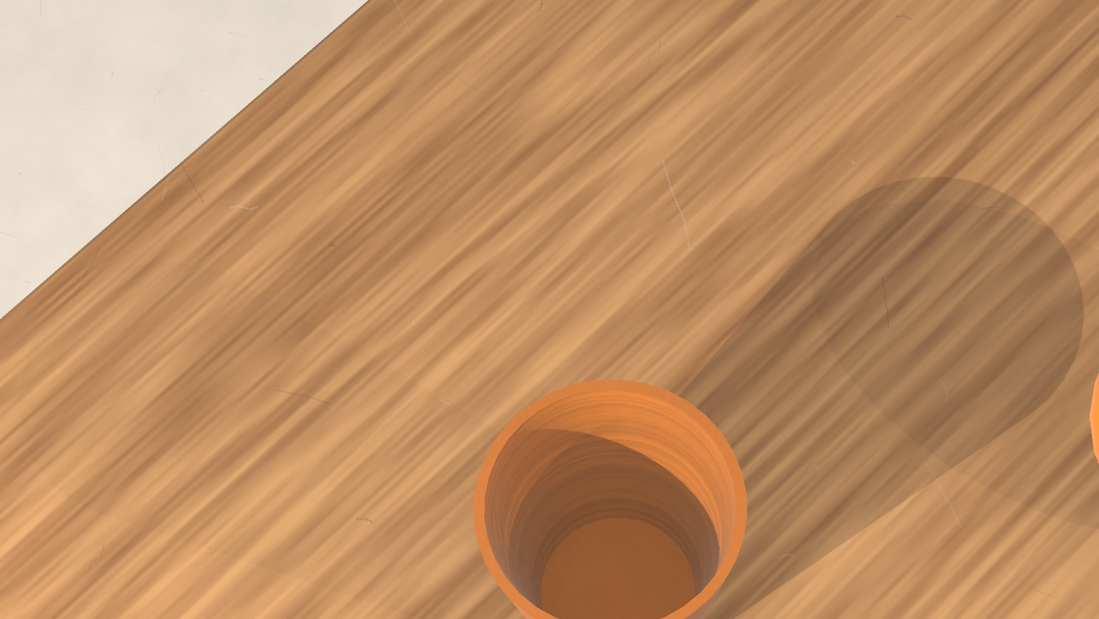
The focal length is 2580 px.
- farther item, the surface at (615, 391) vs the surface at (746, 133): the surface at (746, 133)
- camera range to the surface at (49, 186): 157.6 cm
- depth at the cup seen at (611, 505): 79.9 cm
